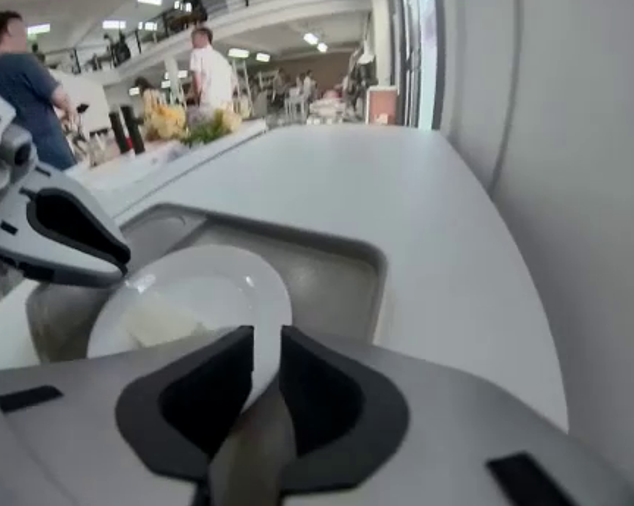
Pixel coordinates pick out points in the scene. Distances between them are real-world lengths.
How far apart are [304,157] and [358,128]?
14.61 inches

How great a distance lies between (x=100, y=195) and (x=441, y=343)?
54.7 centimetres

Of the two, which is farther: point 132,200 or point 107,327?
point 132,200

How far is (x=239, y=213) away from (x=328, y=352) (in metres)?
0.235

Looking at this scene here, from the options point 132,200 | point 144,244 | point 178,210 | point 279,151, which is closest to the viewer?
point 144,244

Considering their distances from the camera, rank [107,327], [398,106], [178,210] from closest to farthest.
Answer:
1. [107,327]
2. [178,210]
3. [398,106]

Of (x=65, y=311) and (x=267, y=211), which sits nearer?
(x=65, y=311)

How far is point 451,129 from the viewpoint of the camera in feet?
2.017

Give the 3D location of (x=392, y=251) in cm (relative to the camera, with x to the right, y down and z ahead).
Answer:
(7.3, 0.0, 21.9)

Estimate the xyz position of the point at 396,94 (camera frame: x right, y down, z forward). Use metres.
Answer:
(1.275, -2.215, 2.743)

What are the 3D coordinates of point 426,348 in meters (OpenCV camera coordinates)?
(0.074, 0.064, 0.144)

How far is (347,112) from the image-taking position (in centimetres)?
343.9

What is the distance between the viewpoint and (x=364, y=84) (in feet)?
9.799

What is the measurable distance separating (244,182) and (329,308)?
293mm

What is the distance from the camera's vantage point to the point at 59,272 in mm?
89

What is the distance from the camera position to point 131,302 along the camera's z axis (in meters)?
0.143

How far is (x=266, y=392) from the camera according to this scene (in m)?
0.116

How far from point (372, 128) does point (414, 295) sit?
0.703m

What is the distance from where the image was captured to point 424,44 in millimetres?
1428

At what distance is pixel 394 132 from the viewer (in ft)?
2.070

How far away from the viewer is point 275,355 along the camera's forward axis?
13.9 centimetres

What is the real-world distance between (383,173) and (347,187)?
8.5 cm

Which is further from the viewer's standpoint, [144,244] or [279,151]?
[279,151]
